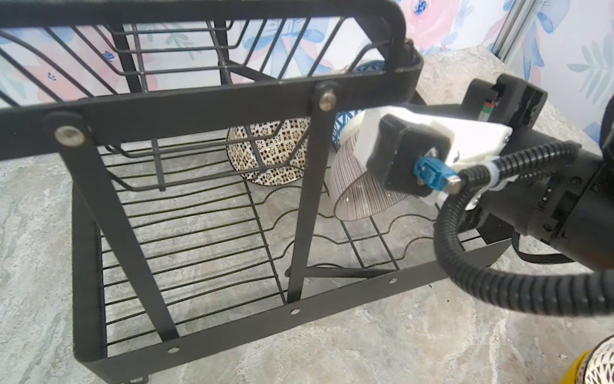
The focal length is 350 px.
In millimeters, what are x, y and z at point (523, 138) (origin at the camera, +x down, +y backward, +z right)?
(-31, -215, 136)

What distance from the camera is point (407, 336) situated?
0.342m

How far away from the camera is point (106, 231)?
0.169m

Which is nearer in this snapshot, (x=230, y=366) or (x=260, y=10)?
(x=260, y=10)

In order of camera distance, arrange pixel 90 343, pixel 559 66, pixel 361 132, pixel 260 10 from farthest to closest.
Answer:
pixel 559 66, pixel 90 343, pixel 361 132, pixel 260 10

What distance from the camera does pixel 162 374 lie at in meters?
0.301

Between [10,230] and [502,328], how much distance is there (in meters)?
0.521

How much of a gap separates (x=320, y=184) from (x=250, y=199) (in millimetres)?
238

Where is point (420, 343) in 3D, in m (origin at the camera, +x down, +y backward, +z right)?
(0.146, -0.338, 0.117)

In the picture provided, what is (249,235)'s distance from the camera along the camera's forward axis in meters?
0.397

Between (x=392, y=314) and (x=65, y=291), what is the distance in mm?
318

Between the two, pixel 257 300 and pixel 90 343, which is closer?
pixel 90 343

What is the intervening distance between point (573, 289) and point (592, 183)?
13.7 cm

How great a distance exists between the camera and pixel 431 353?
333 mm

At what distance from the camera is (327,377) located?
0.310 metres

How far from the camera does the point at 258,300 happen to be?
34.3 centimetres

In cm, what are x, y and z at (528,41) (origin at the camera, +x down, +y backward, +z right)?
(-29.3, -74.4, 47.0)

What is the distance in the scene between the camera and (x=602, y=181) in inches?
6.89

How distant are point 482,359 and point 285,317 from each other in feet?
0.694

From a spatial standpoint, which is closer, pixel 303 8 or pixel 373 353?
pixel 303 8

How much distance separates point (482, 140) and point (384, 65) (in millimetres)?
77

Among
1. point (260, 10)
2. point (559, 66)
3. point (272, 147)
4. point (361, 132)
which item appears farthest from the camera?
point (559, 66)

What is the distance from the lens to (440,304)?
0.368 metres
